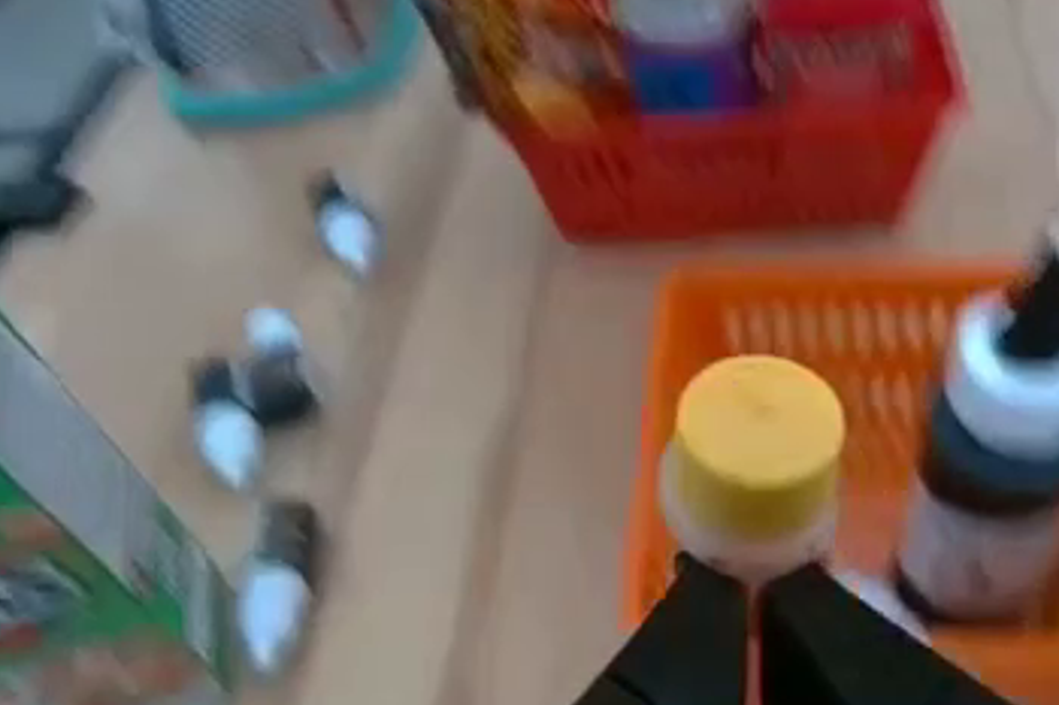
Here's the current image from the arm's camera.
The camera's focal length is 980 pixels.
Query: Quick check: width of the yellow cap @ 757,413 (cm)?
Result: Around 1.6 centimeters
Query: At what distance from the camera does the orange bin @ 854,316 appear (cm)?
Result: Around 26.8 centimeters
